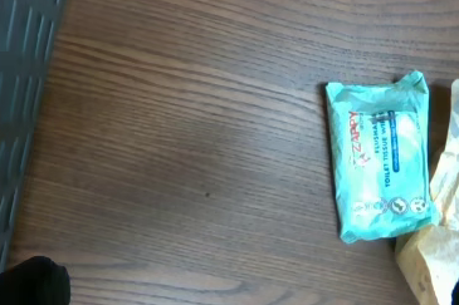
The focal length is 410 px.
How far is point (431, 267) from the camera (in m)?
0.295
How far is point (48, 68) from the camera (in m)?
0.298
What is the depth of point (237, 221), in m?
0.328
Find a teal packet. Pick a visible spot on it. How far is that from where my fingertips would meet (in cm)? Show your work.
Where the fingertips would meet: pixel (253, 282), depth ≈ 9.5 cm
Teal packet: pixel (376, 113), depth ≈ 30.6 cm
Forward = object depth − fingertip depth = 30.6 − 9.5 = 21.1 cm
Right of the fingertips ≈ 9.0 cm
Down from the fingertips ≈ -5.2 cm
Straight-line distance = √(forward² + right² + down²) = √(21.1² + 9.0² + (-5.2)²) = 23.5 cm
